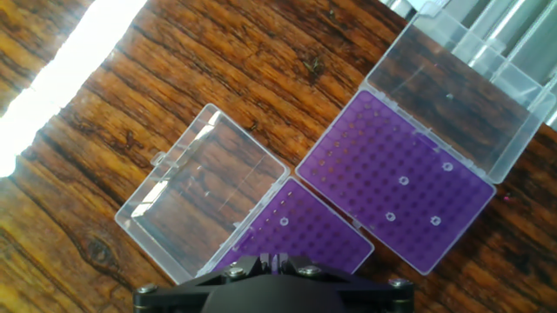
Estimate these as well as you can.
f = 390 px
Q: So how far is the spot at column 90, row 152 from the spot at column 294, row 157, in cm? Roughly is fine.
A: Approximately 18 centimeters.
Q: So is the spot at column 263, row 136 further from the camera than 15 centimeters, would you say?
A: yep
Q: From where this photo was taken, how far away is the spot at column 90, row 152, in cm? Roughly is fine.
A: It's about 35 centimeters away.
